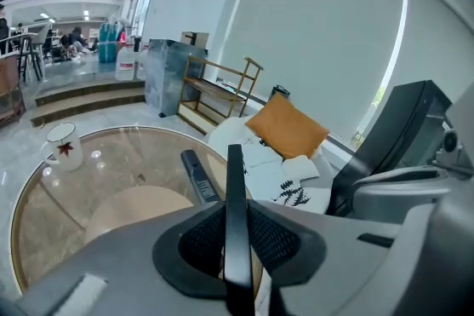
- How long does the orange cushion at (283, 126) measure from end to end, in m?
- It measures roughly 0.501 meters.
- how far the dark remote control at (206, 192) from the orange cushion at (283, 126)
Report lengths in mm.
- My estimate is 788 millimeters.
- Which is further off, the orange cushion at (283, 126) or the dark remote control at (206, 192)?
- The orange cushion, by depth.
